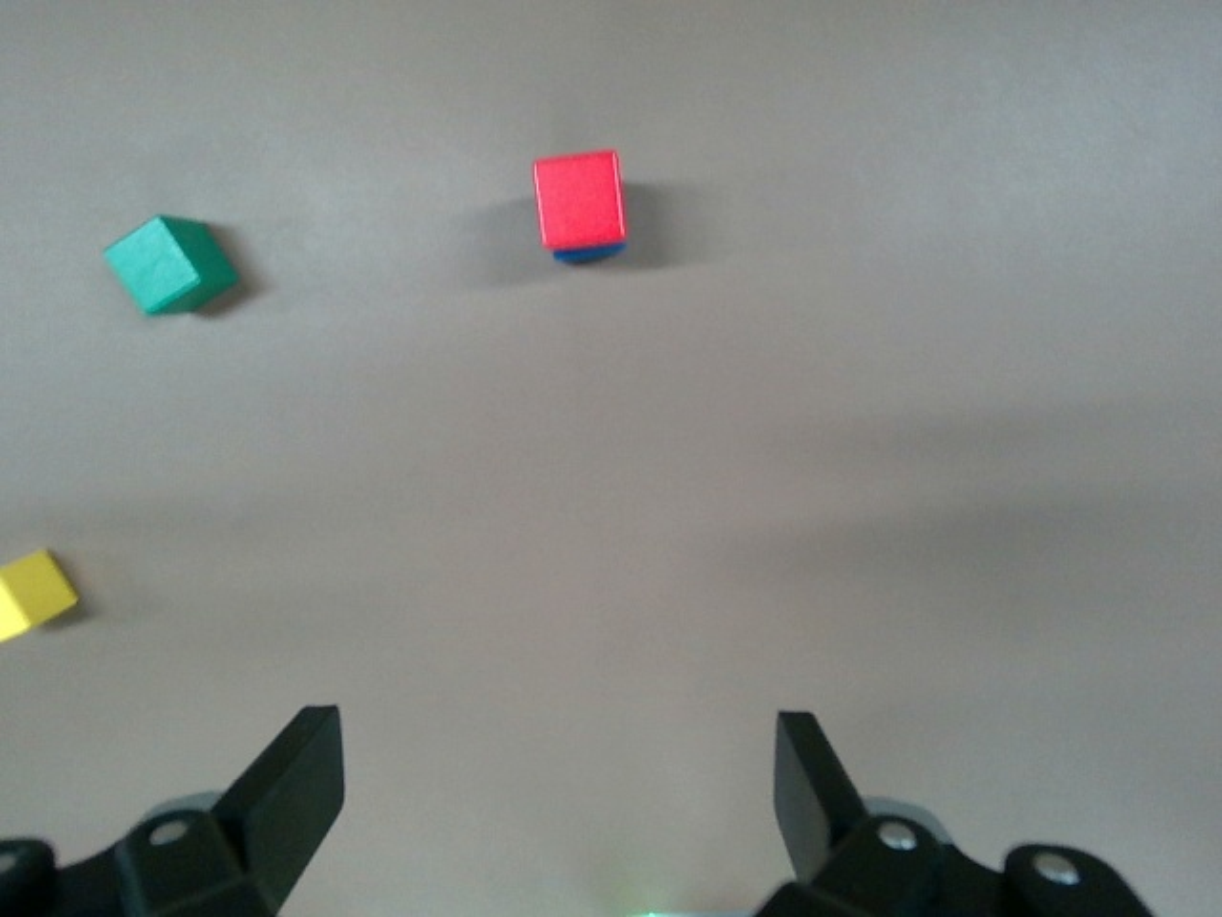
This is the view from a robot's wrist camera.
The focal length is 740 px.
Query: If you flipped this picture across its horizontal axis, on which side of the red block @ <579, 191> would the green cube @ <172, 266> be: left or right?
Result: left
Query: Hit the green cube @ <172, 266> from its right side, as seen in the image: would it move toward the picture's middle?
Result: no
